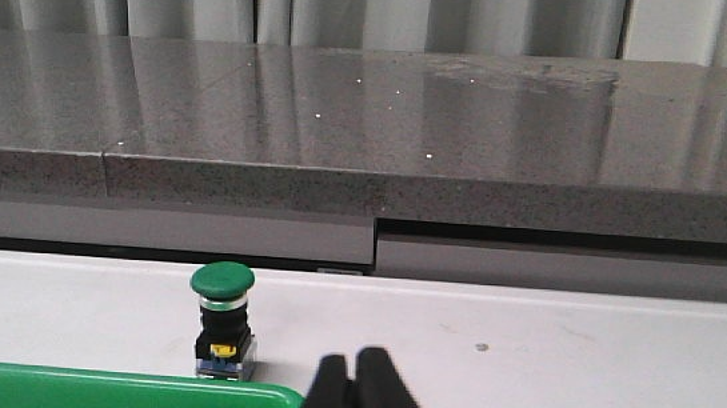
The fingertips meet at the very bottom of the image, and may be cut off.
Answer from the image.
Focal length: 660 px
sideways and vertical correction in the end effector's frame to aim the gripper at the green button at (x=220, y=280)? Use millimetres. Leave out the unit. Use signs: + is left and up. (82, -101)
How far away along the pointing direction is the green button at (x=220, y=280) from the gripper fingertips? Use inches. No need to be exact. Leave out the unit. 10
